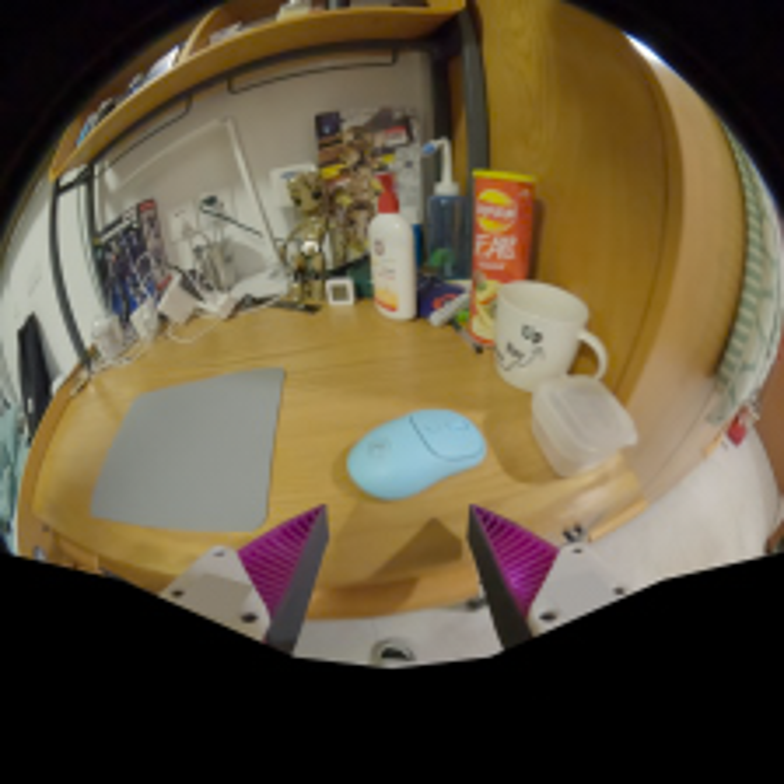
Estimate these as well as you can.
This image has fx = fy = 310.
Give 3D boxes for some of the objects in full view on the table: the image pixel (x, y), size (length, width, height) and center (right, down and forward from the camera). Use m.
clear plastic container: [575, 421], [0.082, 0.080, 0.045], [0.159, 0.033, 0.223] m
light blue computer mouse: [411, 453], [0.103, 0.052, 0.032], [0.019, 0.049, 0.229] m

